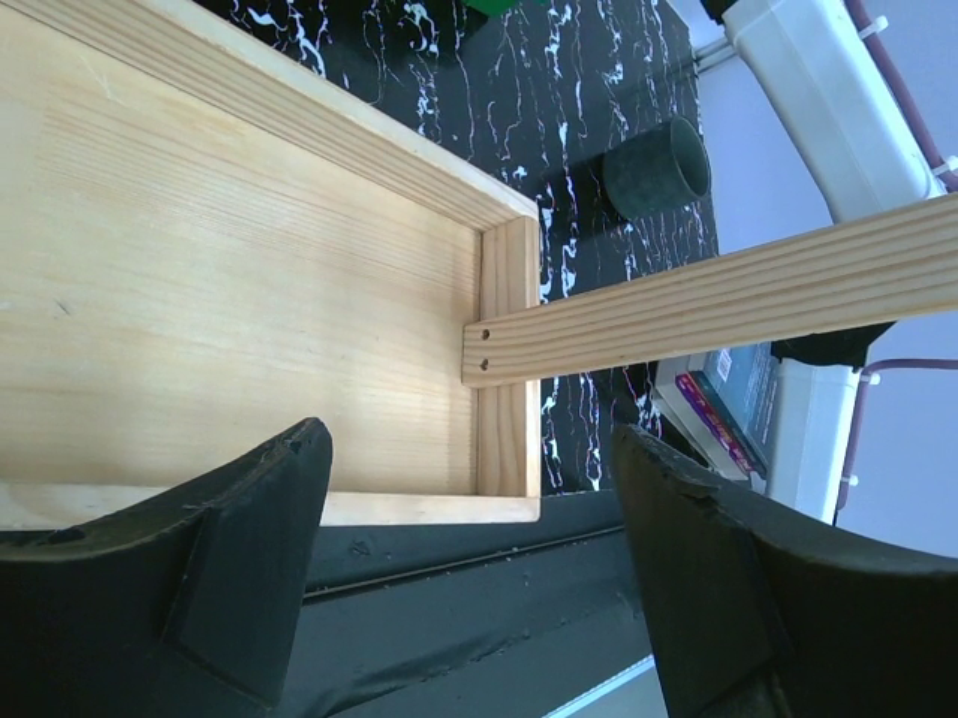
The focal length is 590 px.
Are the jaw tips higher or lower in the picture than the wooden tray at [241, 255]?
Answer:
Lower
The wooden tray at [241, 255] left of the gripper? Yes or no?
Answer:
Yes
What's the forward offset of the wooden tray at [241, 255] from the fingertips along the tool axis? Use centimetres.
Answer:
16.8
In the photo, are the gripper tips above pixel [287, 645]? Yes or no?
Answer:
Yes
